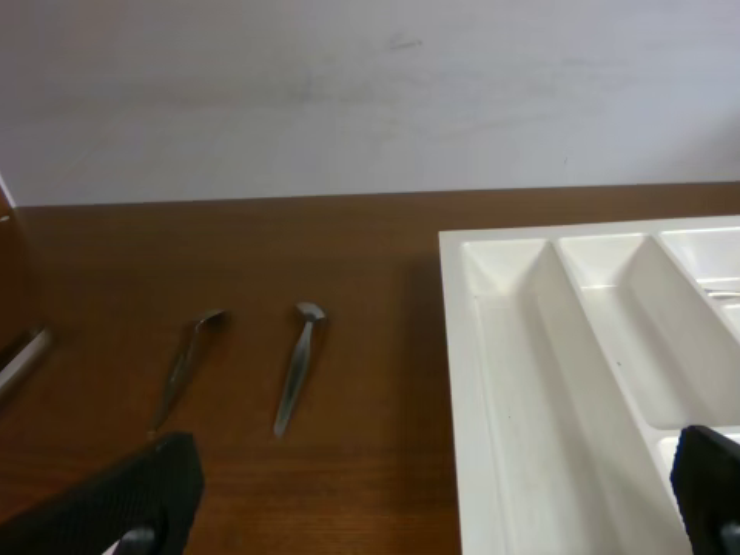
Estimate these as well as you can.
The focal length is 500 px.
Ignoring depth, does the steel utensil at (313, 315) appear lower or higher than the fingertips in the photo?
Higher
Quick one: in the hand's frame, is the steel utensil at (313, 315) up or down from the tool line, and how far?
Down: 13.5 cm
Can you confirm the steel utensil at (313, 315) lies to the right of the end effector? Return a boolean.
False
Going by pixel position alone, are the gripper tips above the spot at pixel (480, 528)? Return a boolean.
True
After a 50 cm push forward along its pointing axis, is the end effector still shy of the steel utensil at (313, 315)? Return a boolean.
False
